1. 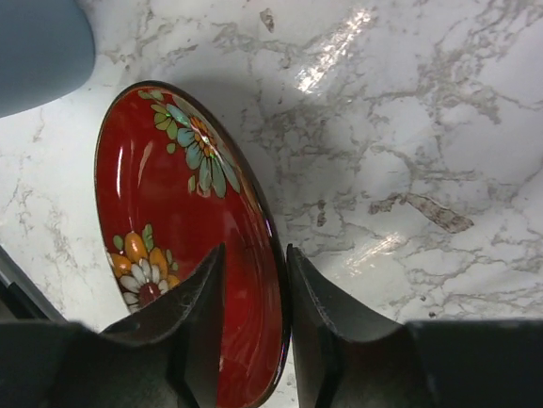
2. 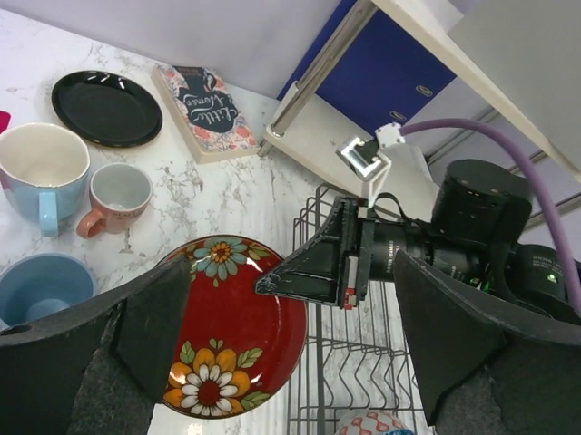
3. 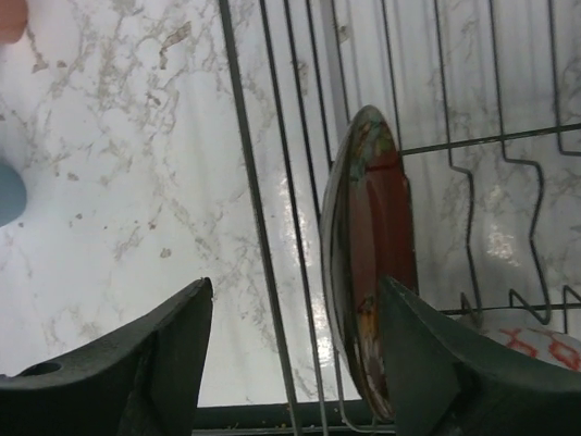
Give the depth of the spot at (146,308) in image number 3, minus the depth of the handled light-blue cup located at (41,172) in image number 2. -72 millimeters.
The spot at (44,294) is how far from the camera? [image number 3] 390 millimeters.
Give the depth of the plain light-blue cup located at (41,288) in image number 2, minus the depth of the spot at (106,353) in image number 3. 296 millimeters.
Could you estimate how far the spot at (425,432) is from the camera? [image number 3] 88 millimeters.
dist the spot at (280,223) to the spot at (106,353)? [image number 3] 241 millimeters.
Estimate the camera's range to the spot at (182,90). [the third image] 326 millimeters.
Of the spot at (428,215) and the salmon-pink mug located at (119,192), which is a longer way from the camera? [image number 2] The spot at (428,215).
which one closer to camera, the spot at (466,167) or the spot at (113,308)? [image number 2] The spot at (113,308).
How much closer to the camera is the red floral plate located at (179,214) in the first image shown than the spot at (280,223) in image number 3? 124 millimeters.
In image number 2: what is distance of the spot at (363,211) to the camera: 301 millimeters.
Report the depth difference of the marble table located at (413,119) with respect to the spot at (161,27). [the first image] -32 millimeters.
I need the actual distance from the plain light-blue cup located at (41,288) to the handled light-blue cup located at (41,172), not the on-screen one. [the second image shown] 150 millimeters.
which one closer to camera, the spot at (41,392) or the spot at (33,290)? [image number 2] The spot at (41,392).
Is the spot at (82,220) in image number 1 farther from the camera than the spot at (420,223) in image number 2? No.
